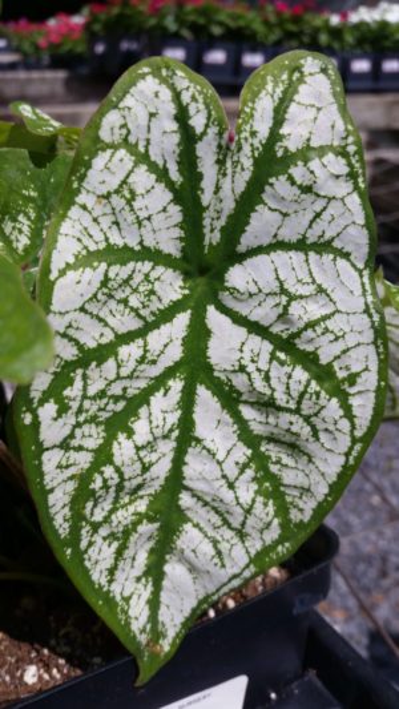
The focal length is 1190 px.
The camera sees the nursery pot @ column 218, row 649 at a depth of 0.474 meters.
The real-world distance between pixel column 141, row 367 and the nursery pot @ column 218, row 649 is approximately 0.133 meters.
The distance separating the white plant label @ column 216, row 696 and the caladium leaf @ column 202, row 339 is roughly 0.155 meters.
